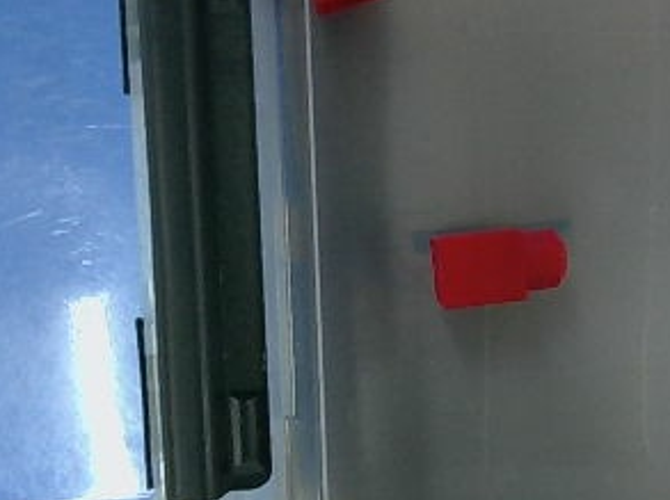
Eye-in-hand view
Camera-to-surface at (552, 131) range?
Approximately 48.3 cm.
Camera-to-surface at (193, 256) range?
Approximately 31.7 cm.
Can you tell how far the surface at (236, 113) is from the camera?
Approximately 32.2 cm.
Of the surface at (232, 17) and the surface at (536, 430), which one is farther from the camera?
The surface at (536, 430).
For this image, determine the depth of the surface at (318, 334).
Approximately 49.0 cm.
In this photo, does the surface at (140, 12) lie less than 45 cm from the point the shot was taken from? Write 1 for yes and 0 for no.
1
